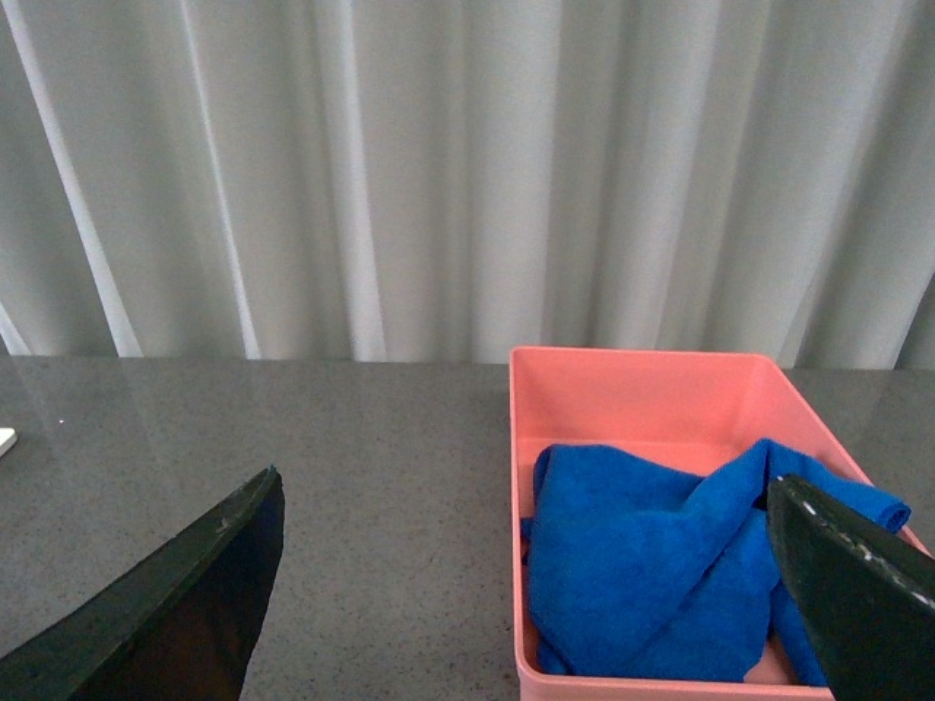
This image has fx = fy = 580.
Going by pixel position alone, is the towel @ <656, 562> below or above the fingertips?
below

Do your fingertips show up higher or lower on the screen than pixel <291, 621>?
higher

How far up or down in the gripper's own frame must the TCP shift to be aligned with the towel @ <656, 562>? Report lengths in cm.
23.6 centimetres down

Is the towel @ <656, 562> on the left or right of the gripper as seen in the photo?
right

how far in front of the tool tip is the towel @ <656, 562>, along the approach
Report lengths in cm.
18.5 centimetres

